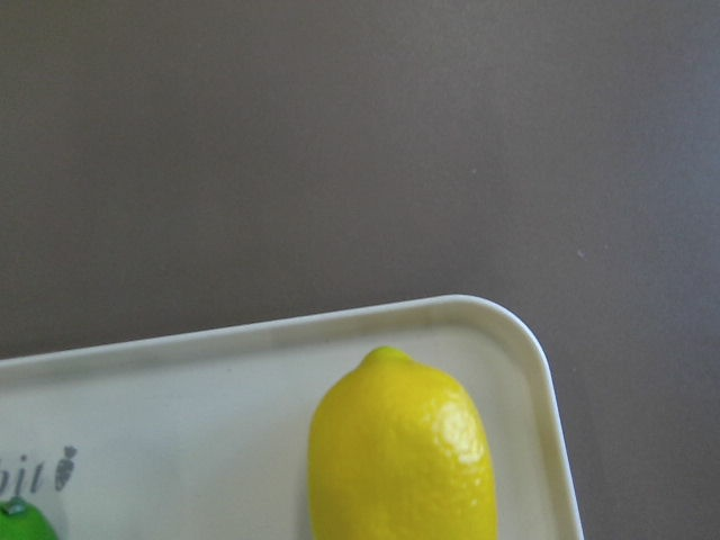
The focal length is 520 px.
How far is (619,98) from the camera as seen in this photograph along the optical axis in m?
0.234

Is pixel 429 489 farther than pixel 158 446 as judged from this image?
No

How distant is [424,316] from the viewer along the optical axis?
21.5 centimetres

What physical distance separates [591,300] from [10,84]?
0.938 ft

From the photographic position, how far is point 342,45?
0.803 feet

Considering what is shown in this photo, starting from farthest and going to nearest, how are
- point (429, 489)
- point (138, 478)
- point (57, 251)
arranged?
1. point (57, 251)
2. point (138, 478)
3. point (429, 489)

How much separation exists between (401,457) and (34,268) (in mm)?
185

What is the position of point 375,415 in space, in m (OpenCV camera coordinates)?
(0.004, 0.045, 0.160)

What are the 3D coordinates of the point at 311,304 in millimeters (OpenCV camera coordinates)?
(-22, 15, 223)

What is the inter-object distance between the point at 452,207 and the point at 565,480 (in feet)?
0.385

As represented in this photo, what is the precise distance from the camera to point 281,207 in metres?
0.232

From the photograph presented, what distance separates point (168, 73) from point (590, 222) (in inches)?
8.05

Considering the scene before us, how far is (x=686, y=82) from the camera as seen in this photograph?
0.234m

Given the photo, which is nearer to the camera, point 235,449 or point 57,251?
point 235,449

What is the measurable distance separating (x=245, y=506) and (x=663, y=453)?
6.58 inches

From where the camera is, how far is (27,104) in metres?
0.247

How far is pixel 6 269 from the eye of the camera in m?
0.233

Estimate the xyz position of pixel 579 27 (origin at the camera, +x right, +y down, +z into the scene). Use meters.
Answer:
(0.101, -0.112, 0.241)

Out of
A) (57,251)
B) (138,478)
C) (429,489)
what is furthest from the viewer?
(57,251)

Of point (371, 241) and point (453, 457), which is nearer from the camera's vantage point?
point (453, 457)

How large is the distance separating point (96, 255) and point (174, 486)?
0.105m

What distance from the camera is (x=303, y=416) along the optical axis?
0.700 ft

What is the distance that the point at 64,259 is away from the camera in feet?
0.762
